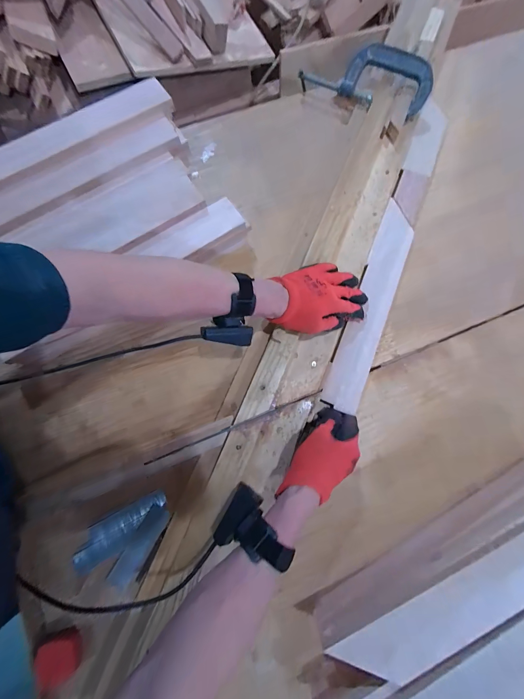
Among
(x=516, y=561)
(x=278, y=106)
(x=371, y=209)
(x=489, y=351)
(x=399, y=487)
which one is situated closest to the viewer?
(x=516, y=561)

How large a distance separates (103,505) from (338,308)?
462mm

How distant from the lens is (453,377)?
48.4 cm

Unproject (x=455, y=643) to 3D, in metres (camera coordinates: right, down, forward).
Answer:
(0.203, 0.309, 0.301)

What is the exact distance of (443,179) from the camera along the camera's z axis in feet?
1.952

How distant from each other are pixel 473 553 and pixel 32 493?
58.1cm

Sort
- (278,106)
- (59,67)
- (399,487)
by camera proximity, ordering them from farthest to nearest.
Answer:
(59,67) → (278,106) → (399,487)

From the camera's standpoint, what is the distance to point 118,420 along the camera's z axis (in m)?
0.457

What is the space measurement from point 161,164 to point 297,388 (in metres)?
0.445

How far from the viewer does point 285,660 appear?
0.387 m

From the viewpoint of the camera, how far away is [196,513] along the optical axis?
15.70 inches

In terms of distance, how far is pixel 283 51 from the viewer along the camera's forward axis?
0.853 metres

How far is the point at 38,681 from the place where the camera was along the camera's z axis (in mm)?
352

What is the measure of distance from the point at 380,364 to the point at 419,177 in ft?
1.316

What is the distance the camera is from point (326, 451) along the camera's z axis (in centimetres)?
36.0

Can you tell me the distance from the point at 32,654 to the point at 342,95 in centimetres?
107.7

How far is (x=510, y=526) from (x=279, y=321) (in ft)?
1.262

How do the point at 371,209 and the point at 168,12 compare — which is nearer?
the point at 371,209

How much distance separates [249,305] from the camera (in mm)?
373

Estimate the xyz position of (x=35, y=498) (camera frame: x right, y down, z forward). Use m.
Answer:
(-0.319, 0.210, 0.403)

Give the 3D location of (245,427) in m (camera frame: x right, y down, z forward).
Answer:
(-0.024, 0.115, 0.423)

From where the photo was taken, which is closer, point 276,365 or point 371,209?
point 276,365

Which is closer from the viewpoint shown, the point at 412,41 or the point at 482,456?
the point at 482,456
